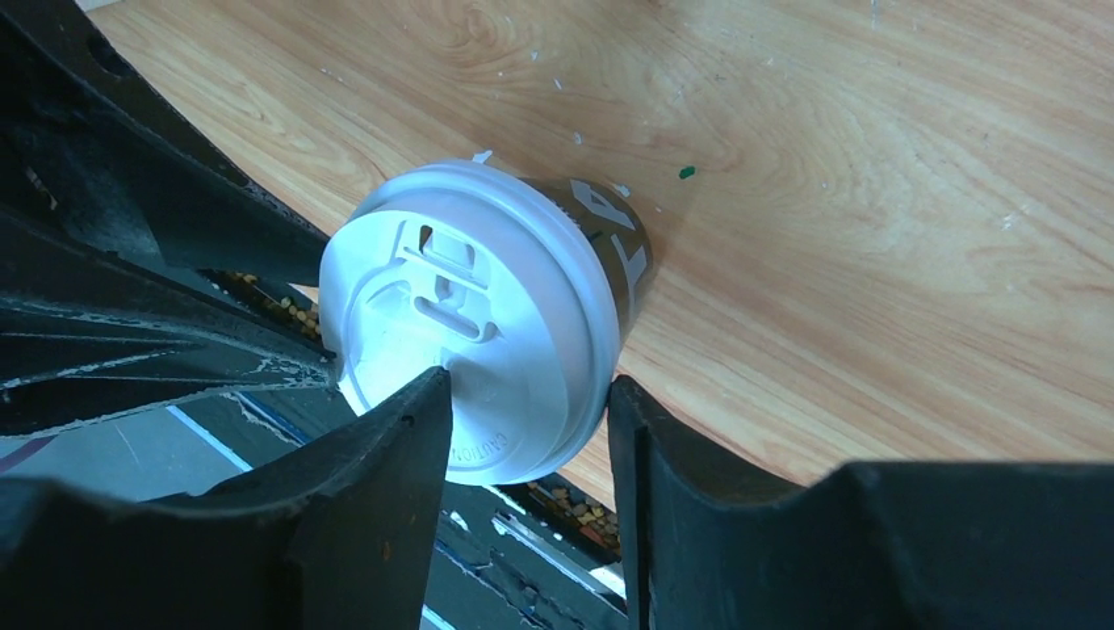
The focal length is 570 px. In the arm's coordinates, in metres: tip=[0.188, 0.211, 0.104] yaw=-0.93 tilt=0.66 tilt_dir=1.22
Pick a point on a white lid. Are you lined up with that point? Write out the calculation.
White lid: pixel (465, 289)
Going straight down, the gripper lands at: (528, 379)
Gap right in the image ≈ -0.010 m
Gap up in the image ≈ 0.027 m
Image right, in the arm's axes = (cos(yaw), sin(yaw)) = (cos(-0.93), sin(-0.93)) = (0.598, -0.802)
Image up, in the arm's axes = (-sin(yaw), cos(yaw)) = (0.802, 0.598)
Move = gap right × image right + gap up × image up = -0.010 × (0.598, -0.802) + 0.027 × (0.802, 0.598) = (0.016, 0.024) m
New position = tip + move = (0.188, 0.211) + (0.016, 0.024) = (0.204, 0.235) m
Distance to move = √(0.016² + 0.024²) = 0.029 m
Lined up (within 0.02 m)? 0.029 ≥ 0.02, so no
